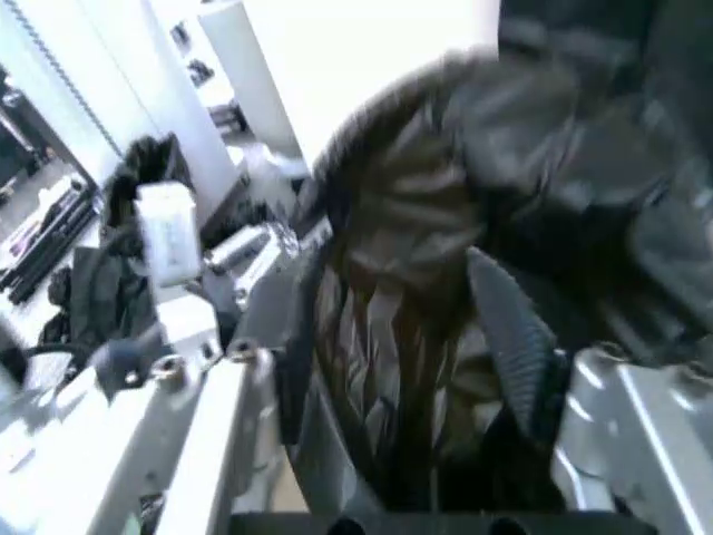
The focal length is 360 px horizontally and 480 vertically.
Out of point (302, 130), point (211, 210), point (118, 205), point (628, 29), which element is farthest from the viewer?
point (211, 210)

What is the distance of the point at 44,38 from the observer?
85.4 cm

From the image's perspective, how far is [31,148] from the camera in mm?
2610

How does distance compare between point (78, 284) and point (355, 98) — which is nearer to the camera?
point (355, 98)

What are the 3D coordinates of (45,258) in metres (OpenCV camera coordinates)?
(-1.493, -0.037, 1.730)

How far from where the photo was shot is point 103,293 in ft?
2.846

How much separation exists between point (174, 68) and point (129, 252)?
47.0cm

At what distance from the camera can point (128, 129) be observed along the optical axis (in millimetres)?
1025

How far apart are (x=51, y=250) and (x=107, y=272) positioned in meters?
1.238

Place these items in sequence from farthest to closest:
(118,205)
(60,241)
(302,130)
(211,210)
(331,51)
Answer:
1. (60,241)
2. (211,210)
3. (118,205)
4. (302,130)
5. (331,51)

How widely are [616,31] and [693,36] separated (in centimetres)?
4.7

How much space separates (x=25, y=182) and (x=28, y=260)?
4.269 feet

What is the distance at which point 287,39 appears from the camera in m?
0.598

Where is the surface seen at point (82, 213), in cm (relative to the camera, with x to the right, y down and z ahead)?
(-138.8, -21.2, 183.6)

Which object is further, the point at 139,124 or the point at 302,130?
the point at 139,124

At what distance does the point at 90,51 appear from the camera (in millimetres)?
922

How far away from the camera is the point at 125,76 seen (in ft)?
3.240

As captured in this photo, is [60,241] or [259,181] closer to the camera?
[259,181]

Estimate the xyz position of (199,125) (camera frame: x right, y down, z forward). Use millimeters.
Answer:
(-503, -352, 1179)

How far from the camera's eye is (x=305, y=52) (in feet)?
1.947

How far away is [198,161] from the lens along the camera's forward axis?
46.87 inches

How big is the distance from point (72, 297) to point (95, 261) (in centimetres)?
8.1

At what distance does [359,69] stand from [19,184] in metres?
3.184
